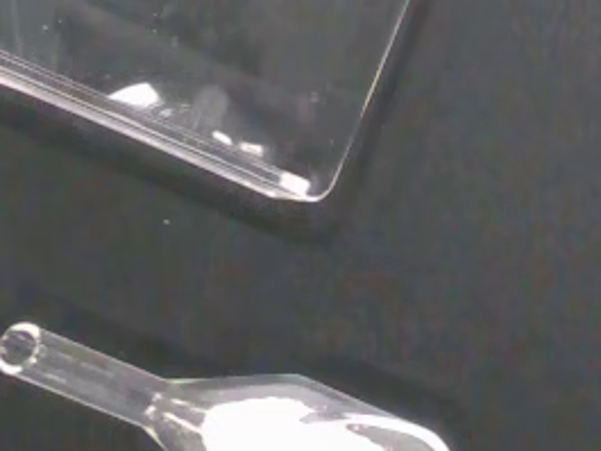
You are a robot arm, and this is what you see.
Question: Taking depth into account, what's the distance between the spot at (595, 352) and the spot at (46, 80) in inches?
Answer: 5.8

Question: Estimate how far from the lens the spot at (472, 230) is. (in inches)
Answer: 13.4

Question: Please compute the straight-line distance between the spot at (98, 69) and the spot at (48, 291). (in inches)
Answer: 2.1

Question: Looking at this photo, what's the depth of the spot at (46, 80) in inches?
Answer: 13.0

